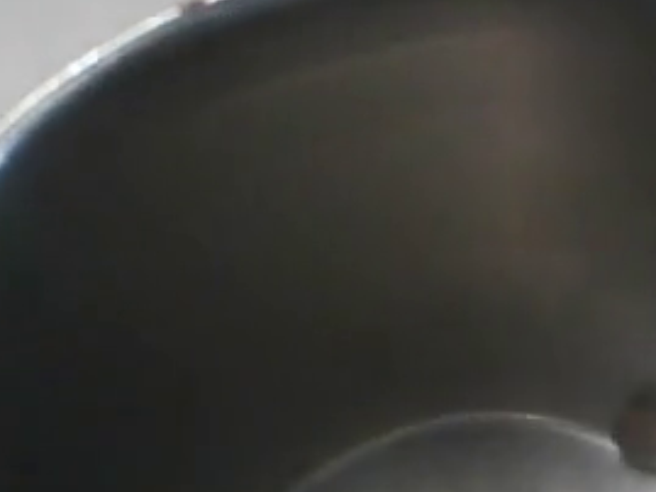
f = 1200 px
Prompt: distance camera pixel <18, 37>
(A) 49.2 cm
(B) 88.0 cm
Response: A

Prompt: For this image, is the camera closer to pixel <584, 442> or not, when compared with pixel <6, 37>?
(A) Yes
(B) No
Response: A

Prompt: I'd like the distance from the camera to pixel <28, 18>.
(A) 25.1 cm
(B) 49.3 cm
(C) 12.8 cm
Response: B

